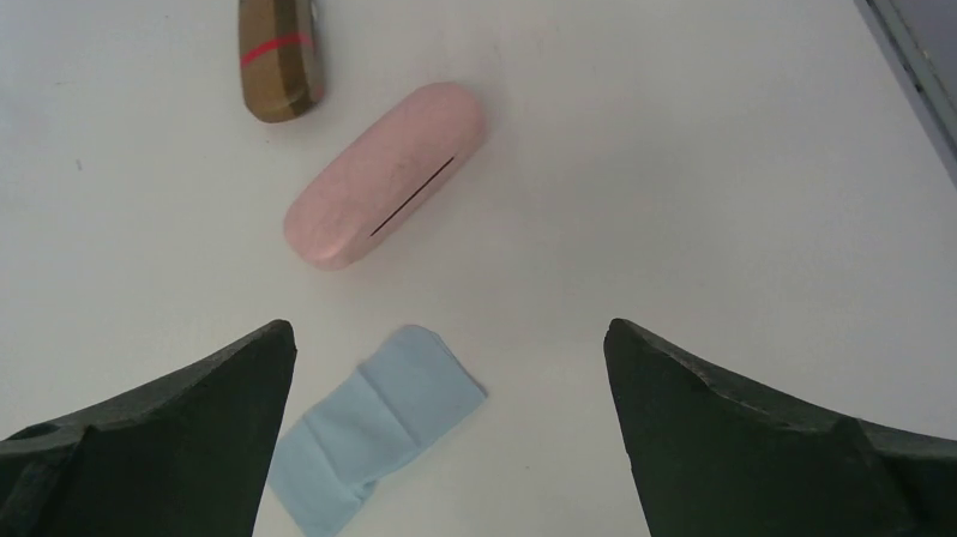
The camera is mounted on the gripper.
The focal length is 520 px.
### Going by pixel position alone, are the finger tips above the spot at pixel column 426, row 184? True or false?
False.

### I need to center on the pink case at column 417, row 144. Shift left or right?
Left.

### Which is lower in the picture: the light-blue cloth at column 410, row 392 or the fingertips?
The light-blue cloth at column 410, row 392.

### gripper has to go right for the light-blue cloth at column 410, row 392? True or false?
False.

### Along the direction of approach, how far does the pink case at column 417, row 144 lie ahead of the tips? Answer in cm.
19.3cm.

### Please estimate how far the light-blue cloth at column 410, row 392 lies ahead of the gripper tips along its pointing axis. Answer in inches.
2.3in.

